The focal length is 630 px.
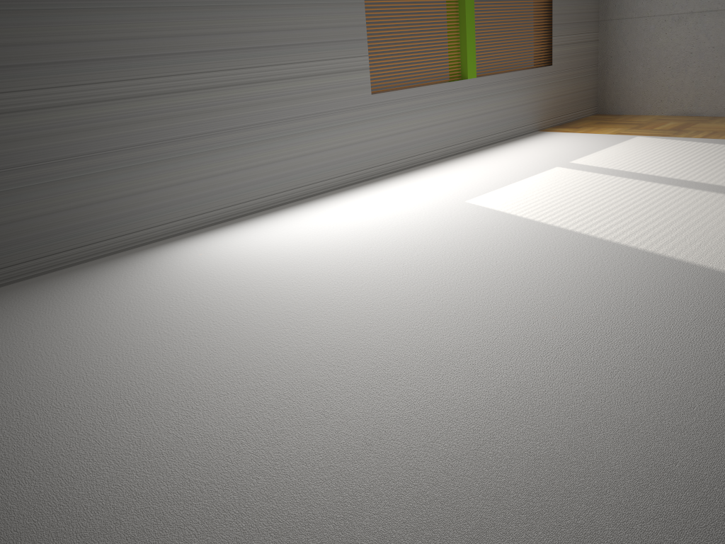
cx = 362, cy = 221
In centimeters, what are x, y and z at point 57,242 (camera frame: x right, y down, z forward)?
(-165, 11, 339)

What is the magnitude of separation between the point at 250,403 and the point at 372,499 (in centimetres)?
60

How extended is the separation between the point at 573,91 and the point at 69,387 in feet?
21.0

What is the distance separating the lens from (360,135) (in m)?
4.88

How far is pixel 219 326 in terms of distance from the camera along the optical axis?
2.54 m

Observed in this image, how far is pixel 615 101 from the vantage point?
24.4 ft

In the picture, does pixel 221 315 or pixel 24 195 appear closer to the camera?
pixel 221 315

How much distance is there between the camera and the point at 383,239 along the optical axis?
11.4ft

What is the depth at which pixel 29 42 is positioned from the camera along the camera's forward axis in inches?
124

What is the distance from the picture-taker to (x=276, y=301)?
274 cm

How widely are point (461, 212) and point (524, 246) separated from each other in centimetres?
75

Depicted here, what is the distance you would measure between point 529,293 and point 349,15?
284 centimetres

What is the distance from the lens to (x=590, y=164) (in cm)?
491

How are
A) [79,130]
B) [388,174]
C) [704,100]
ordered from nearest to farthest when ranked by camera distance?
[79,130], [388,174], [704,100]

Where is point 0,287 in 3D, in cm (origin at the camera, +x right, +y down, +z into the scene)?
(-186, 34, 322)

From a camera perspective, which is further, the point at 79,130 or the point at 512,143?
the point at 512,143

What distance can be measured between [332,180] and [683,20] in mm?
4565

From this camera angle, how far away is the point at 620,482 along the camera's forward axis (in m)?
1.49

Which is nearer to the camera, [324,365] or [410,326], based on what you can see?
[324,365]

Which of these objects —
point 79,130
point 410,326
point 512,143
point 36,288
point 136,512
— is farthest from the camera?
point 512,143

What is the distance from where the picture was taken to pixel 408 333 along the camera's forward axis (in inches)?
92.0

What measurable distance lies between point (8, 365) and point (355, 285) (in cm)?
141

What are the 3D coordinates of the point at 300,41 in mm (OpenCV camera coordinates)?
(-430, -1253, 4346)
